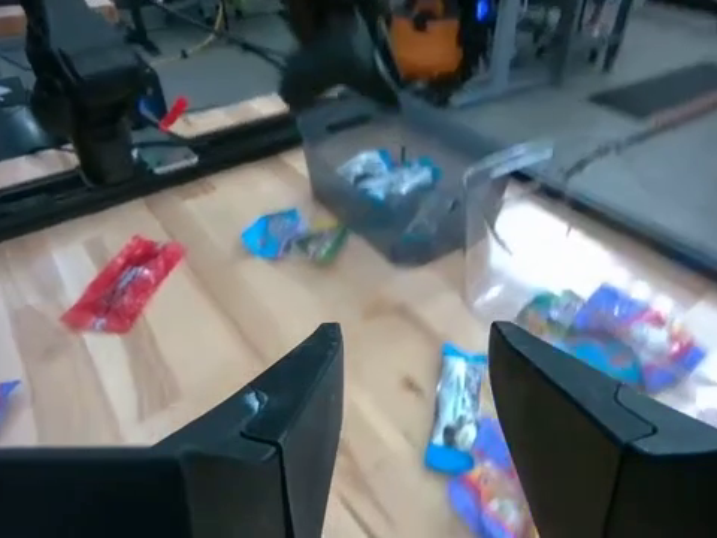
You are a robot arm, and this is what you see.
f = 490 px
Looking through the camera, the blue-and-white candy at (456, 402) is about 310 mm away.
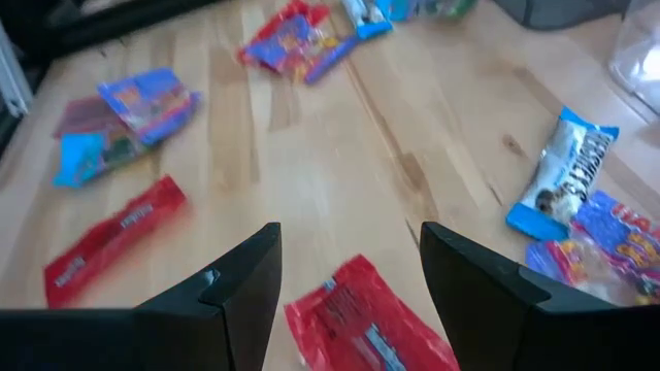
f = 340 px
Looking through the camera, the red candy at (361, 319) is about 174 mm away.
